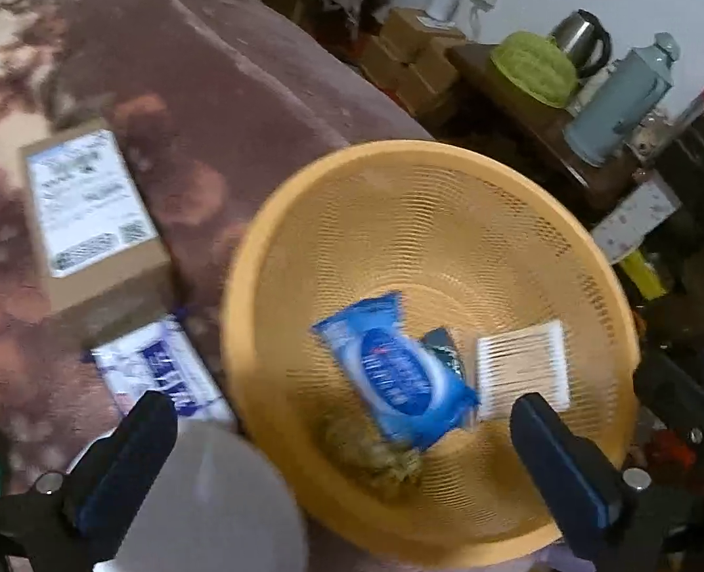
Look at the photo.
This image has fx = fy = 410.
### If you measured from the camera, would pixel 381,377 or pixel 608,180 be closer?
Pixel 381,377

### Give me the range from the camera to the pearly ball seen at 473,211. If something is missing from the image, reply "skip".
skip

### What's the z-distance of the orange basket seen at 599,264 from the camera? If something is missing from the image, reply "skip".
26.6 cm

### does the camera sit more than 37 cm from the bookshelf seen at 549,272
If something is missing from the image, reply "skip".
skip

